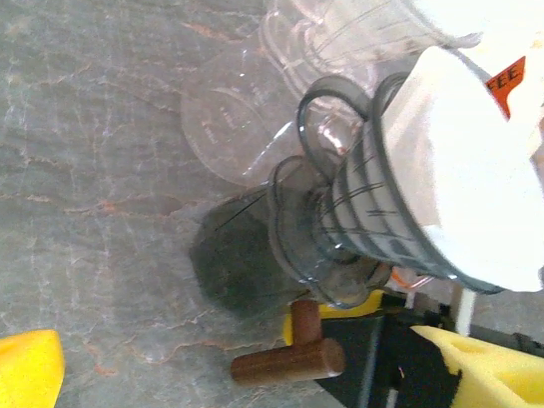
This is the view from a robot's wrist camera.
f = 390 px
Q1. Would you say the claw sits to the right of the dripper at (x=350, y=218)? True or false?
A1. False

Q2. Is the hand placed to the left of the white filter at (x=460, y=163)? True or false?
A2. True

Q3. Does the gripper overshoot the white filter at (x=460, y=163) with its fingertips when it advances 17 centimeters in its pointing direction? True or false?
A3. True

